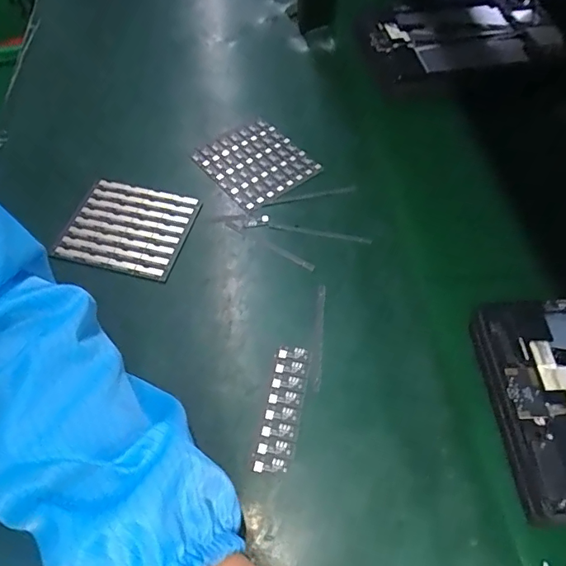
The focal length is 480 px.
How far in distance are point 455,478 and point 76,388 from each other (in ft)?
0.82

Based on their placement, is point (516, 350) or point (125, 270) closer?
point (516, 350)

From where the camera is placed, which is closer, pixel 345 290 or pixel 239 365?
pixel 239 365

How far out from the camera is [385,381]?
1.185 feet

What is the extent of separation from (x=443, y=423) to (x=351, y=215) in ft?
0.67

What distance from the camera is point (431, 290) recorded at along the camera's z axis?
0.43 m

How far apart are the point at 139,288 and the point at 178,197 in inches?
4.03

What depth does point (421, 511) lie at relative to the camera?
315 mm

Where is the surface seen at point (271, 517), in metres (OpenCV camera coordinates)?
(-0.008, 0.151, 0.312)

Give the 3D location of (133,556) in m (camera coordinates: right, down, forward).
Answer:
(-0.072, 0.131, 0.232)

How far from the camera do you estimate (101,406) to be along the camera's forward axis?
281mm

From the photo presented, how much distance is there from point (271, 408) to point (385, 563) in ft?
0.40

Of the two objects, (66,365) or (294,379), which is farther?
(294,379)

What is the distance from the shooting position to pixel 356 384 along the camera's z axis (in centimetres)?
36.0

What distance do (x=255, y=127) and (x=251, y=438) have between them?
337 mm

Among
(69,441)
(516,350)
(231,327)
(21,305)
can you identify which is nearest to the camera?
(69,441)

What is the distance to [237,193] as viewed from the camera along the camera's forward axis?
473 mm

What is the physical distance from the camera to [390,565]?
29.8 cm

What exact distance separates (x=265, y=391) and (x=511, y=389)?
0.17 m

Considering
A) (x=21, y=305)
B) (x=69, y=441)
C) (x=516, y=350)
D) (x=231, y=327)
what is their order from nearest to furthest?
(x=69, y=441) < (x=21, y=305) < (x=516, y=350) < (x=231, y=327)

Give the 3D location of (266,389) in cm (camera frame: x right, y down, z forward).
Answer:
(-1.2, 7.9, 36.0)

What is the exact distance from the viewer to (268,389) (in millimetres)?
360

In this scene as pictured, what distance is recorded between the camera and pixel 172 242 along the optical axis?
0.44m
